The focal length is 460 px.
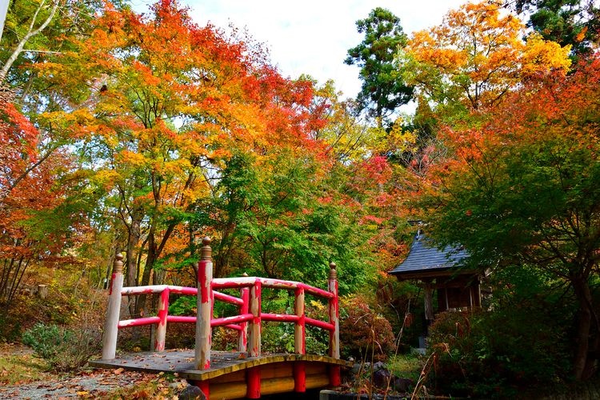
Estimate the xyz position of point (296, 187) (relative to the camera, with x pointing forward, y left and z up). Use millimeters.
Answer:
(11156, 88, 303)

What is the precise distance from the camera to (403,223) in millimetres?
17141

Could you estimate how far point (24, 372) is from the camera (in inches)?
331

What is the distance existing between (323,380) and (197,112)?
24.1 ft

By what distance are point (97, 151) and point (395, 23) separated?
20996mm

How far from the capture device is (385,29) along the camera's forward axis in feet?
93.1

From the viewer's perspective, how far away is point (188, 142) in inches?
437

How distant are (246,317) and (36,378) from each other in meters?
3.45

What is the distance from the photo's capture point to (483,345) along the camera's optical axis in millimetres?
7660

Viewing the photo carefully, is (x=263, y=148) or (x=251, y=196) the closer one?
(x=251, y=196)

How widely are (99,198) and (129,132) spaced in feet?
8.69

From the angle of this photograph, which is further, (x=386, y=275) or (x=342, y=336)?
(x=386, y=275)

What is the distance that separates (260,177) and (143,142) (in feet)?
11.0

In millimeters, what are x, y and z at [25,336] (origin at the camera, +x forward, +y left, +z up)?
(10594, 6382, -3168)

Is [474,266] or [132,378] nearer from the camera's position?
[132,378]

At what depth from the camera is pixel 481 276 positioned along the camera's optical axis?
39.2ft

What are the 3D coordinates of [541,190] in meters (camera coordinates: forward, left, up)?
(6.53, -3.45, 0.13)

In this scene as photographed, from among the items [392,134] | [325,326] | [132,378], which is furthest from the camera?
[392,134]

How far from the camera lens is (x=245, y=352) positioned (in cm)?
641

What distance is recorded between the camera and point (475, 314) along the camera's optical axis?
9.48 m

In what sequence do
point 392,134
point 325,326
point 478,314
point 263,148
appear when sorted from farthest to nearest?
point 392,134, point 263,148, point 478,314, point 325,326

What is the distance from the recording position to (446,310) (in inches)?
493

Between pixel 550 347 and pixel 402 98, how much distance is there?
21014mm
